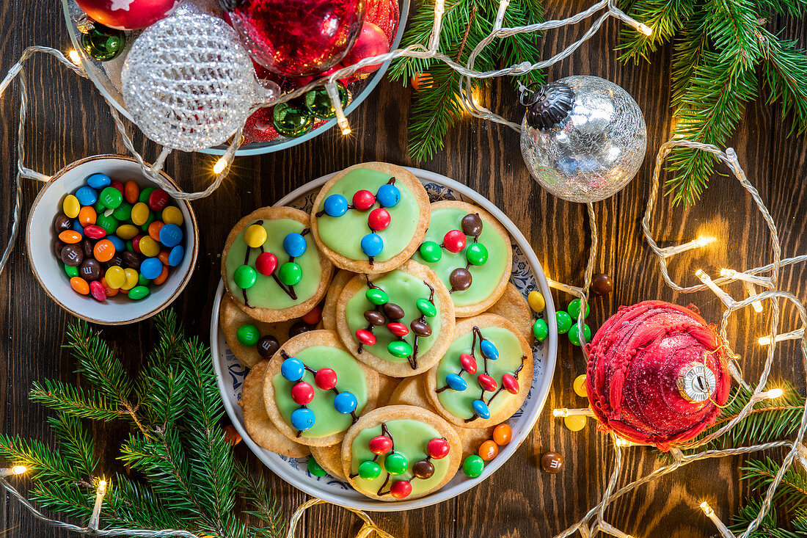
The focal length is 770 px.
The white ceramic plate — depth? Give it in millimeters.
Approx. 475 mm

Which has the larger depth value, the silver crackle ornament at [582, 136] or the spot at [679, 224]?
The spot at [679, 224]

What's the z-distance of the cookie with green frosting at [370, 217] from the camera? Give it in millimeters.
Approx. 442 mm

Compute the norm of the vector from the cookie with green frosting at [370, 217] to the white ceramic plate at [517, 423]. Give it in millimeters.
Approx. 156 mm

Quick one: depth of the red textured bauble at [656, 373]? Give it in millimeters.
Approx. 413 mm

what depth is the spot at [409, 452] at
Give it in millimeters.
Approx. 456 mm

Distance of the red textured bauble at [656, 373] relative to the silver crackle ornament at [582, 136]? Give it in millimeters.
Approx. 133 mm

The spot at [396, 111] to the spot at [83, 116], how far? Give it in millimeters.
Approx. 196 mm

